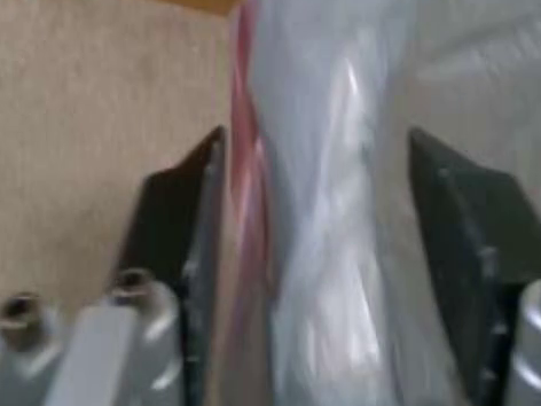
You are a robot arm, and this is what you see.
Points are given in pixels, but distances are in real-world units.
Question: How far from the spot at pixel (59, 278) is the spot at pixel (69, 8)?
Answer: 18.2cm

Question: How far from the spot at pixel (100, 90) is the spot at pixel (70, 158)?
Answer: 5.2cm

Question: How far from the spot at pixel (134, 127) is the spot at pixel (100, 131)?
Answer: 2.5cm

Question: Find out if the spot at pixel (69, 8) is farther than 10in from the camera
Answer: yes

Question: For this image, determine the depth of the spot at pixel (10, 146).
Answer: 39.0cm

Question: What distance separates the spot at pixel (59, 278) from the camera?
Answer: 36.0cm

